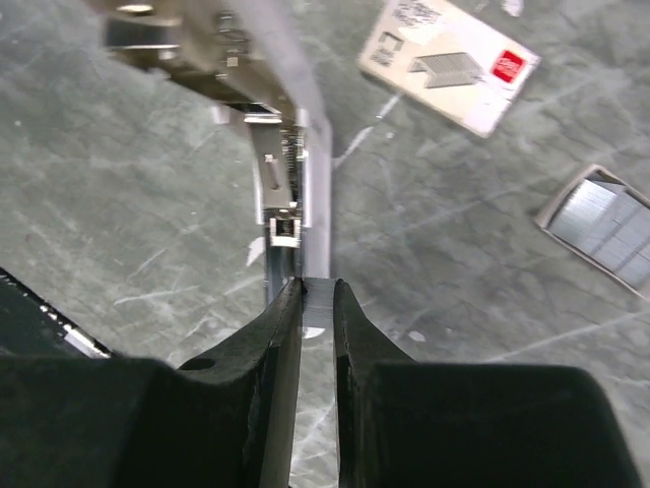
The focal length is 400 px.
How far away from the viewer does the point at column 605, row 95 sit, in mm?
It's roughly 146 mm from the lens.

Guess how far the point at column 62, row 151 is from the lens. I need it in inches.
Around 7.4 in.

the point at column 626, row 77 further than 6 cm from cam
Yes.

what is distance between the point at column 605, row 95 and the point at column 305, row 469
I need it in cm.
About 24.3 cm.

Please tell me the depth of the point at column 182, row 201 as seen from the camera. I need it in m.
I'd estimate 0.187 m.

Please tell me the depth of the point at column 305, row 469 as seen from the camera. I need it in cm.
23.9 cm.

